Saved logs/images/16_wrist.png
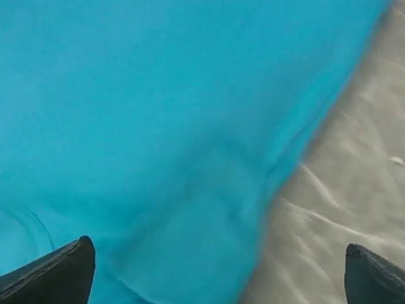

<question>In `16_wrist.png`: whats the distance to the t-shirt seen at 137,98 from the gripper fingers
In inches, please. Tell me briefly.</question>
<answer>The straight-line distance between the gripper tips and the t-shirt seen at 137,98 is 13.0 inches.</answer>
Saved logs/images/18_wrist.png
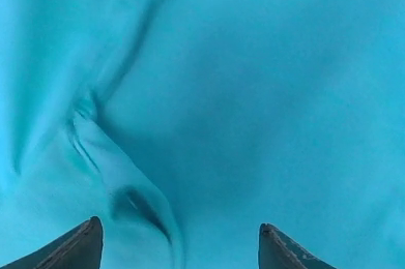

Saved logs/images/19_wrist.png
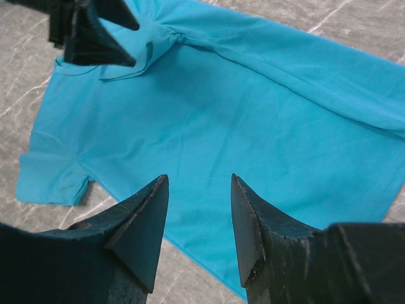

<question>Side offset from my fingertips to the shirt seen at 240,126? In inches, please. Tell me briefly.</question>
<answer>Measured left/right from the fingertips, the shirt seen at 240,126 sits 2.0 inches to the right.</answer>
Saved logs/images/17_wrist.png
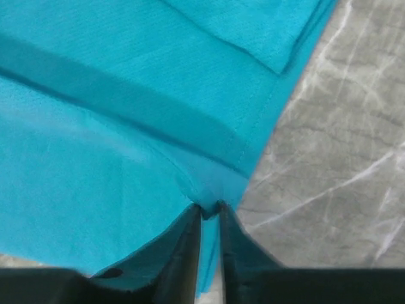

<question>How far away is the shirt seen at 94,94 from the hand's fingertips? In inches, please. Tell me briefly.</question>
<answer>From the end effector fingertips to the shirt seen at 94,94 it is 3.1 inches.</answer>
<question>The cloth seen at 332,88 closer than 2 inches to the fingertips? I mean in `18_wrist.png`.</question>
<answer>no</answer>
